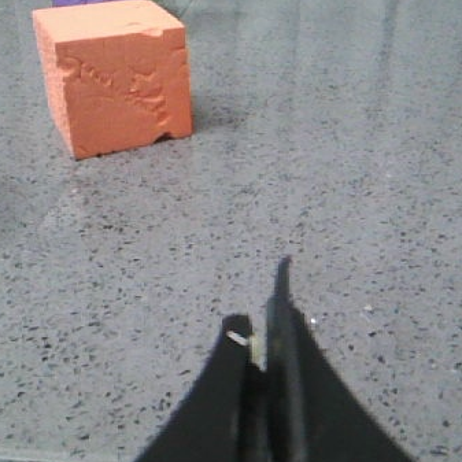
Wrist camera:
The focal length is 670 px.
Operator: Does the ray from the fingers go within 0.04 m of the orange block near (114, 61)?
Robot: No.
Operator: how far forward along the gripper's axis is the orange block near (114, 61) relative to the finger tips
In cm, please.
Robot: Still 21.9 cm.
